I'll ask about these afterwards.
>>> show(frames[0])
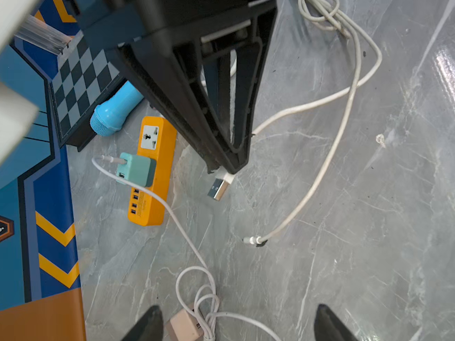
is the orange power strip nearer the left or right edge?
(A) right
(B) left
B
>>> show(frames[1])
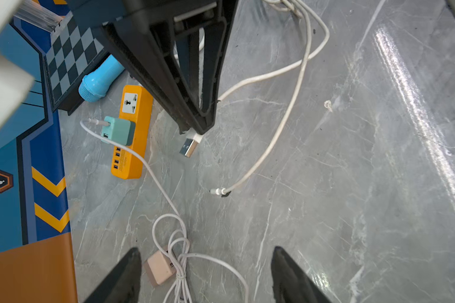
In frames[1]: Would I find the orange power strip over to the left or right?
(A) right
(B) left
B
